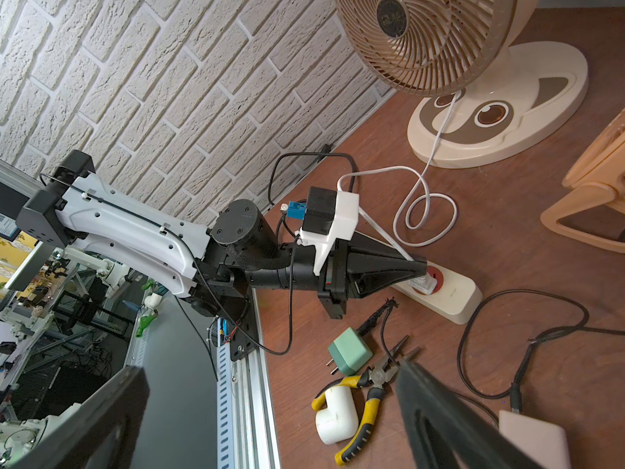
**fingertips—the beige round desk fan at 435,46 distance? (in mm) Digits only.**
376

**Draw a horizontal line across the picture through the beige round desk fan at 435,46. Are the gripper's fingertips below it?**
yes

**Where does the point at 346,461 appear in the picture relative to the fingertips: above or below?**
below

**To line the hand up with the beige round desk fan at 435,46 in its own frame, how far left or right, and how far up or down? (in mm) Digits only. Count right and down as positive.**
185, -130

